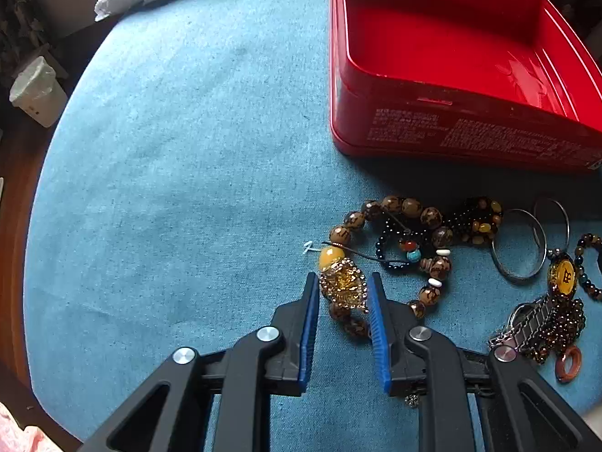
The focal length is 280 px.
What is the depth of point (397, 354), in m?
0.073
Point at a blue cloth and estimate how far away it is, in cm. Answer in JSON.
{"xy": [192, 170], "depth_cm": 15.3}
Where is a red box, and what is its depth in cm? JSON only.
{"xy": [453, 57], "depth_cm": 21.0}
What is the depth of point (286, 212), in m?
0.152
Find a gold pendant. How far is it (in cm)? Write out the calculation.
Pixel: (344, 286)
Edges: (343, 258), (343, 306)
Size in the image = 306 − 258 = 48 px
True size ≈ 2.3 cm
Distance from the camera = focal length × true size / size in the image = 280 × 2.3 / 48 = 13.4 cm
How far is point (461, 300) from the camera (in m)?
0.145
